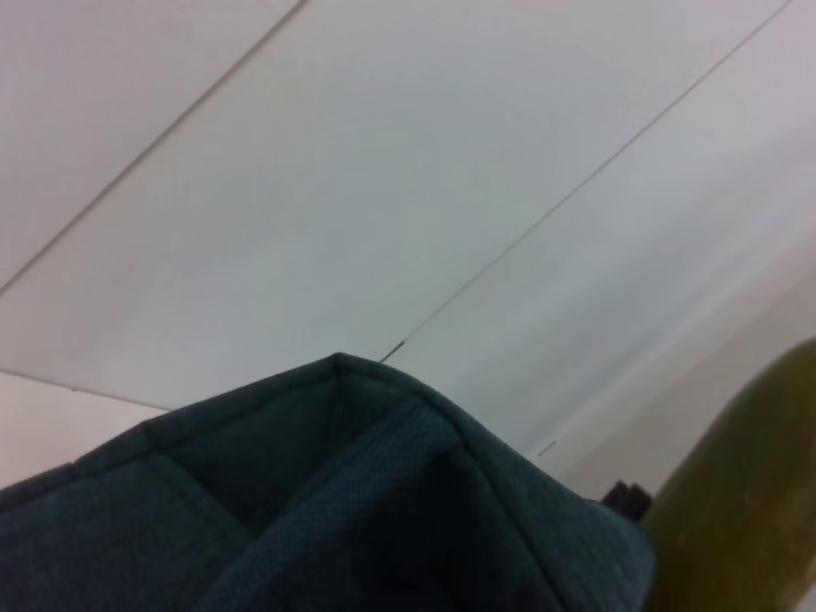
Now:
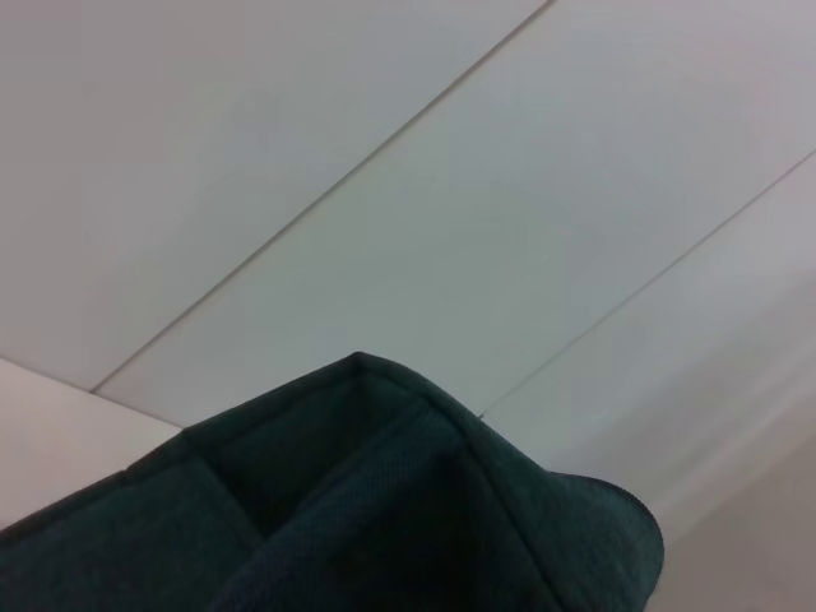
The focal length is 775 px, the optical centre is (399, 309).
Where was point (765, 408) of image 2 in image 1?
[690, 311]
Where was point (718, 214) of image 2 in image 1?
[643, 116]
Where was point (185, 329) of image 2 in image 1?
[37, 276]
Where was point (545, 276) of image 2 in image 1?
[459, 192]
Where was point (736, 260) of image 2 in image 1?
[661, 165]
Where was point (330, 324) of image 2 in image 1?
[218, 259]
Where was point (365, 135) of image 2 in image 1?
[230, 36]
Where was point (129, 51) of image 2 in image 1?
out of view
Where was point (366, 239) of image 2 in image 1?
[248, 161]
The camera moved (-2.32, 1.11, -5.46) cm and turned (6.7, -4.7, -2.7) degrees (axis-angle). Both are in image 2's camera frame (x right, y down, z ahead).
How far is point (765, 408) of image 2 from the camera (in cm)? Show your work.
In image 1: (690, 311)
Lens distortion: small
With the camera's turn undone = (690, 311) rotated by (-6.7, 4.7, 2.7) degrees = (765, 420)
Parallax in y = 420 - 408 = 12 px
Pixels from centre = 420 - 309 = 111 px
Depth = (focal length × move down - pixels from centre × move ahead) / parallax = (775 × 1.11 - 111 × (-5.46)) / 12 = (860.25 - (-606.06)) / 12 = 1466.31 / 12 = 122.2 cm
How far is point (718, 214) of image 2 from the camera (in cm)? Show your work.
In image 1: (643, 116)
Lens distortion: small
With the camera's turn undone = (643, 116) rotated by (-6.7, 4.7, 2.7) degrees = (716, 219)
Parallax in y = 219 - 214 = 5 px, too small to triangulate
Depth ≈ 68.7 cm
